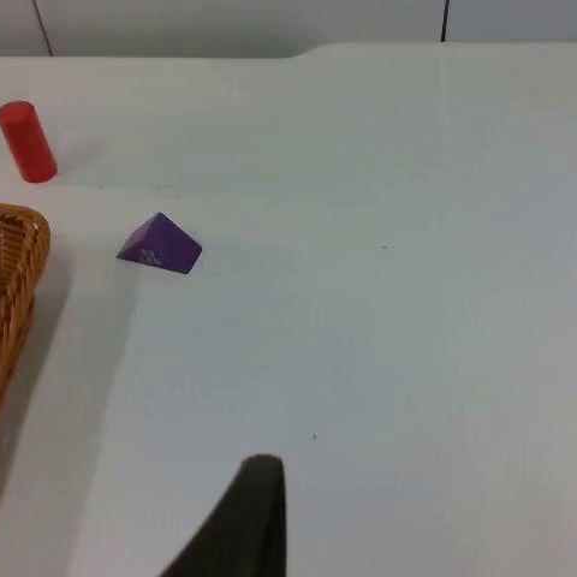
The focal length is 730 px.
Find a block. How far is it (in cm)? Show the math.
Pixel: (159, 244)
Edges: (133, 231), (191, 267)
Size in pixels = √((191 − 133)² + (267 − 231)²) = 68 px
Actual size ≈ 5.0 cm
Depth = focal length × actual size / size in pixels = 730 × 5.0 / 68 = 53.7 cm
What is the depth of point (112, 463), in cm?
43.2
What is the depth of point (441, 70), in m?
0.701
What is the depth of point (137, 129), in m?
0.651
